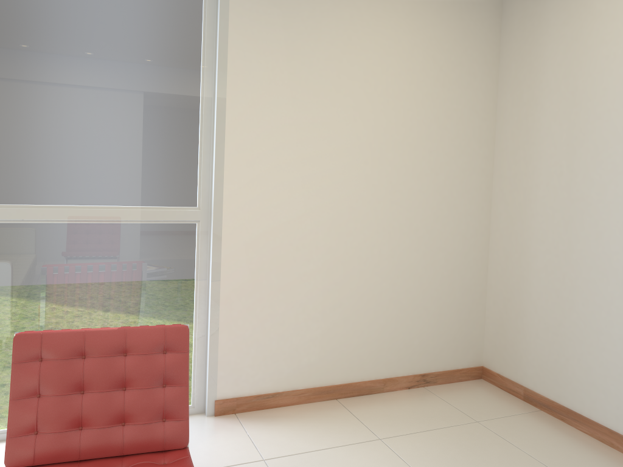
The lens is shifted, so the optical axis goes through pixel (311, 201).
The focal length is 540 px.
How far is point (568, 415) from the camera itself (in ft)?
11.1

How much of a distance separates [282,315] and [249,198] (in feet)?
2.58

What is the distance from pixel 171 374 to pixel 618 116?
9.15 feet

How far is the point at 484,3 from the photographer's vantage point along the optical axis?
3.92 metres

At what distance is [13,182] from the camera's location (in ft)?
9.39

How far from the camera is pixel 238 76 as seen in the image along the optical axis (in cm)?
324

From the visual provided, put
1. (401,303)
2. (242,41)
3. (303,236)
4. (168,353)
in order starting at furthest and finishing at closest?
1. (401,303)
2. (303,236)
3. (242,41)
4. (168,353)

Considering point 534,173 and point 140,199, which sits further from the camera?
point 534,173

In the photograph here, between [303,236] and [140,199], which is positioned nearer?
[140,199]

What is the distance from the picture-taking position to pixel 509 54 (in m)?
3.91

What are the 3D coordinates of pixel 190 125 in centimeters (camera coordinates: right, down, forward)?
(-72, -45, 321)

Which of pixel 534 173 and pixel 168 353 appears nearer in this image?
pixel 168 353

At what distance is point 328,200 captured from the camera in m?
3.52

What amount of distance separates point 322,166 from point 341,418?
1585 mm

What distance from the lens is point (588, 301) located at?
10.7 ft

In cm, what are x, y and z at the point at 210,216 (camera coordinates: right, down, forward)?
(-62, 9, 327)

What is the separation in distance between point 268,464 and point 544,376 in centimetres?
194

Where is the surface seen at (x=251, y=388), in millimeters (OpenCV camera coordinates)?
(-377, 1174, 3387)

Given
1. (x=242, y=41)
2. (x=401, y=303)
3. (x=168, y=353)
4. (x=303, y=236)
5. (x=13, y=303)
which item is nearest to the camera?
(x=168, y=353)

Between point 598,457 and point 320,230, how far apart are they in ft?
6.66

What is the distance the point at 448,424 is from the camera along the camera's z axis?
10.8 ft

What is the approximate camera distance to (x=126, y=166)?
308 cm

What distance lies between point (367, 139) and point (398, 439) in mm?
1861
